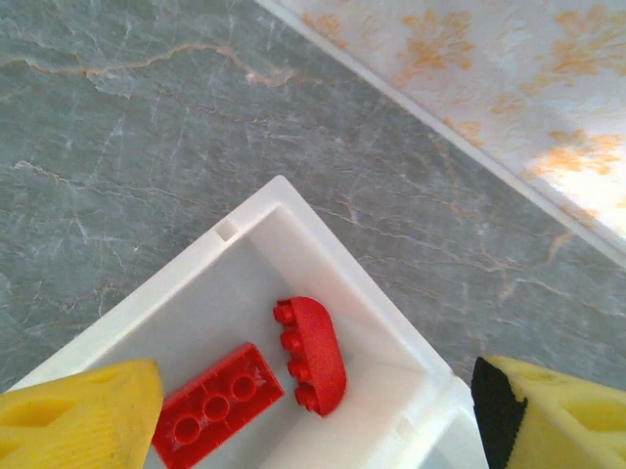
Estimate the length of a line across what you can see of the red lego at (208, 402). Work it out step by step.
Physical span: about 3.3 cm
Endpoints: (192, 381), (232, 435)
Span in the image = sqrt((232 - 192)^2 + (435 - 381)^2) = 67 px
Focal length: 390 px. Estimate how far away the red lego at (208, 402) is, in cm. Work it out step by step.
Distance = focal length * physical span / span in the image = 390 * 3.3 / 67 = 19.2 cm
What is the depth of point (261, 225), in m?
0.188
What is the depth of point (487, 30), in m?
0.246
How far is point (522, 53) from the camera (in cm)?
24.9
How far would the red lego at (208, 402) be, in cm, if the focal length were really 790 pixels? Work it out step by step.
Distance = focal length * physical span / span in the image = 790 * 3.3 / 67 = 38.9 cm
